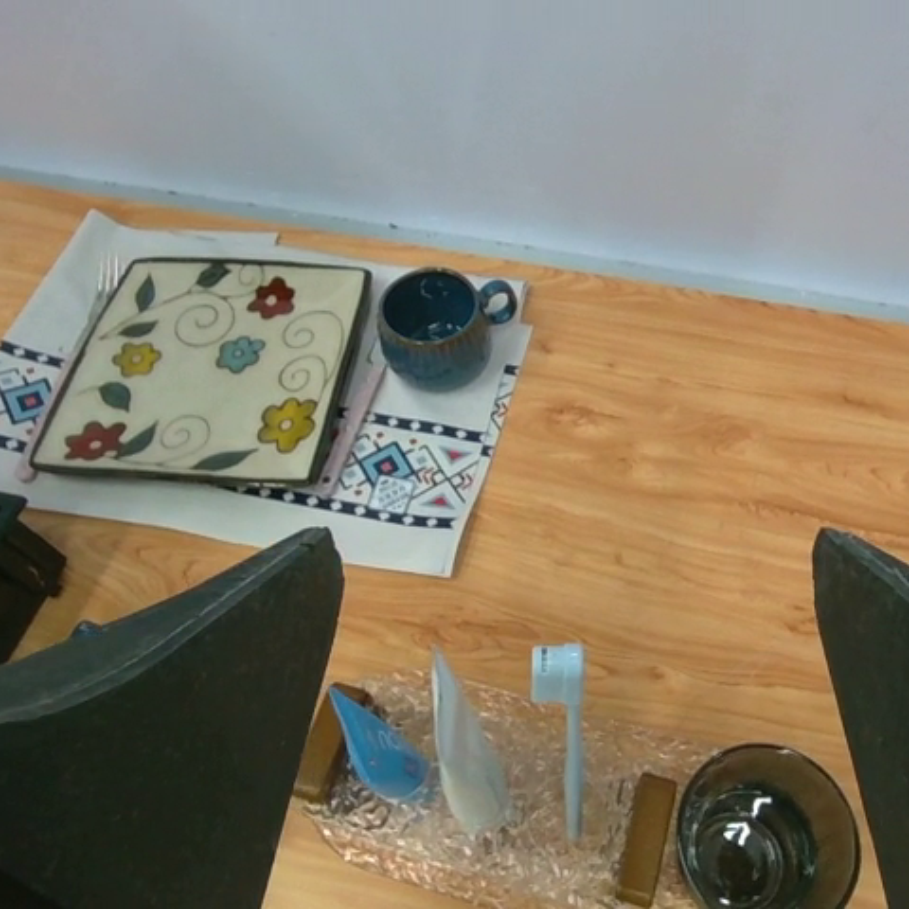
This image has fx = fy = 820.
* **the dark glossy round cup at [438, 317] - width:** 84 millimeters
* **point-to-point distance the dark glossy round cup at [438, 317]–the toothbrush at [555, 661]:** 370 millimeters
